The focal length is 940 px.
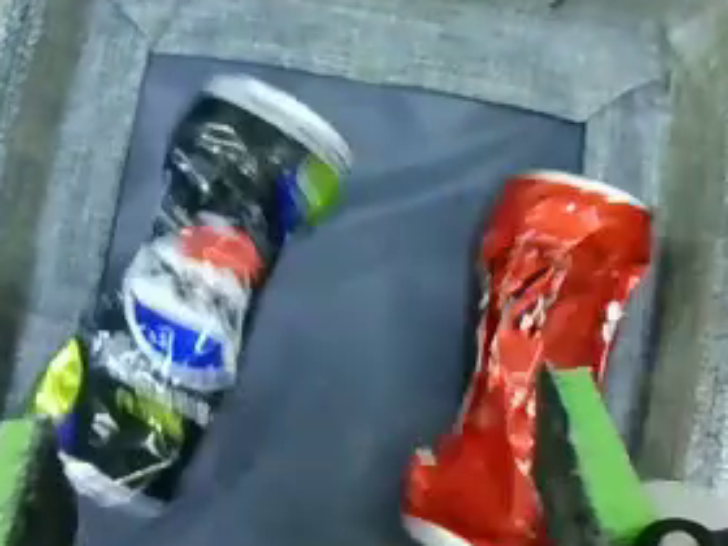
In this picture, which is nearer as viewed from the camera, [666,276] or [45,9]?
[45,9]

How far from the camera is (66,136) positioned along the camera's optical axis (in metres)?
0.307

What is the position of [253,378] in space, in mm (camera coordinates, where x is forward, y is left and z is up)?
(313, 36, -36)

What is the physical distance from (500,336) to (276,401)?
0.261 ft

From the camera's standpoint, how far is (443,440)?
0.947 feet

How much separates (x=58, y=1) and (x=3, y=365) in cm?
12.0

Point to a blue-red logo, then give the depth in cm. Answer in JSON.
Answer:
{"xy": [201, 295], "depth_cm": 27.2}

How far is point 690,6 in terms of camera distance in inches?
11.23

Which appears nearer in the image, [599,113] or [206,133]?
[206,133]

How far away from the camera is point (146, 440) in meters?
0.268

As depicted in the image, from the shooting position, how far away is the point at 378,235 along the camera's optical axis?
32.2 centimetres

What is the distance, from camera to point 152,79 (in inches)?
12.56

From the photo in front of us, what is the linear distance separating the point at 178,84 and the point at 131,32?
0.98 inches

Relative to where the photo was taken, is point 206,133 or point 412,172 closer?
point 206,133

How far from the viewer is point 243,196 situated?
278mm

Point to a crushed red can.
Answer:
[526,360]

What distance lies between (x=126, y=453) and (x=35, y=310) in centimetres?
6.8

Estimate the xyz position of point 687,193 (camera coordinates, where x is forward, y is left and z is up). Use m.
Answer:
(0.299, -0.107, 0.024)

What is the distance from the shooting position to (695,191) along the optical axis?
0.293m
